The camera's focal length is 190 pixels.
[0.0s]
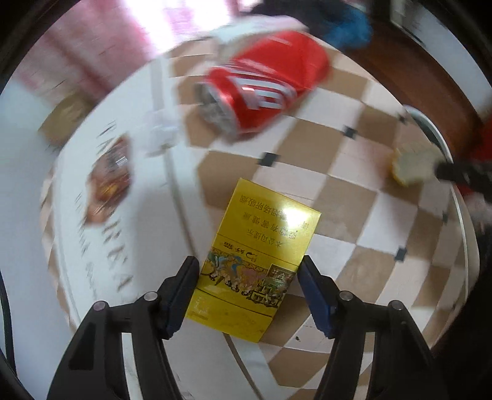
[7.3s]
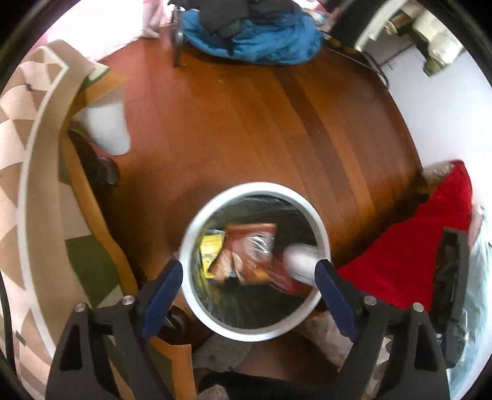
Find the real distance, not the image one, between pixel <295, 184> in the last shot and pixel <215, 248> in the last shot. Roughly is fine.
~34 cm
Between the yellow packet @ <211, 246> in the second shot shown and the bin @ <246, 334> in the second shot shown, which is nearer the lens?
the bin
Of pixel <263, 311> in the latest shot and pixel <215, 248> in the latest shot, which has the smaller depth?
pixel <263, 311> in the latest shot
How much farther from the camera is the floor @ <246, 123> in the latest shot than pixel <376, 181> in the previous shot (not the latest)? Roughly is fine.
47 cm
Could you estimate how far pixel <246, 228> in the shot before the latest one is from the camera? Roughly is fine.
~11 cm
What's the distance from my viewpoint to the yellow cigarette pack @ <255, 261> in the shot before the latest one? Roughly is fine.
~11 cm
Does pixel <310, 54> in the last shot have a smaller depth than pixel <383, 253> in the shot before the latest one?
no
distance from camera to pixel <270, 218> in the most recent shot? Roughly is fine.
~38 cm
